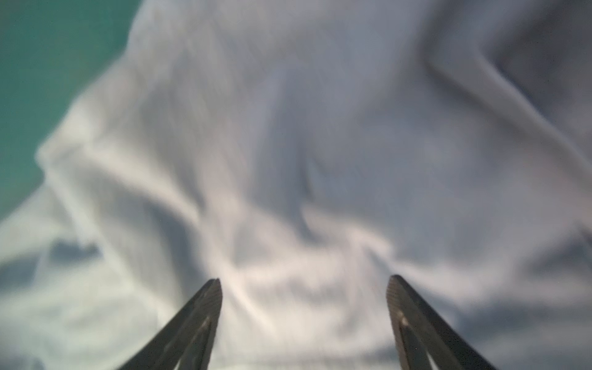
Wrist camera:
Q1. Which is closest to the camera between the spot at pixel (x=213, y=149) and the spot at pixel (x=89, y=335)? Use a full sentence.
A1. Looking at the spot at pixel (x=213, y=149) and the spot at pixel (x=89, y=335), what sits nearer the lens is the spot at pixel (x=213, y=149).

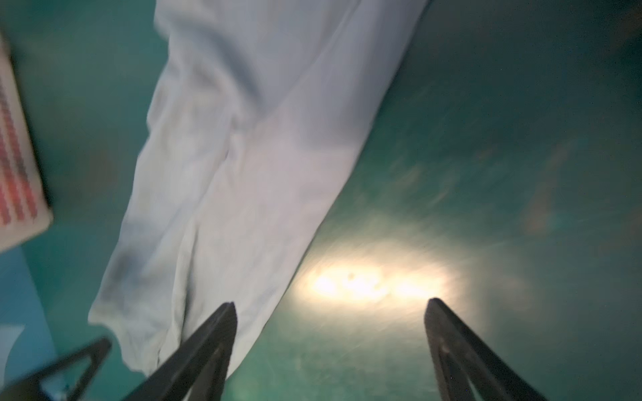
Q2. Which is closest to the camera between the spot at pixel (x=294, y=371) and the spot at pixel (x=117, y=161)? Use a full sentence.
A2. Looking at the spot at pixel (x=294, y=371) and the spot at pixel (x=117, y=161), what sits nearer the lens is the spot at pixel (x=294, y=371).

